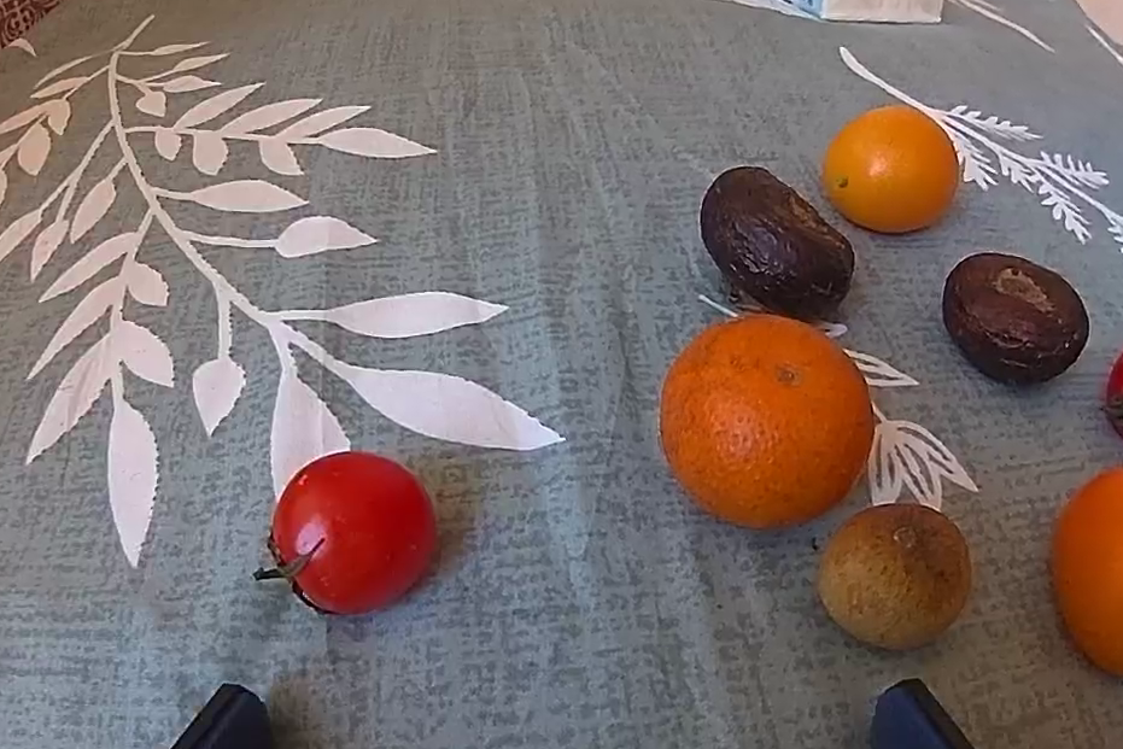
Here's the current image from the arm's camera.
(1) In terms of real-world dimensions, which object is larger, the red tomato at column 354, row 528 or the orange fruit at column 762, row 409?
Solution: orange fruit
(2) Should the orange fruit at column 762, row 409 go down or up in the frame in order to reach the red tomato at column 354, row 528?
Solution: down
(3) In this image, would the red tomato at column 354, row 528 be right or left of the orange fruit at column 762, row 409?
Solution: left
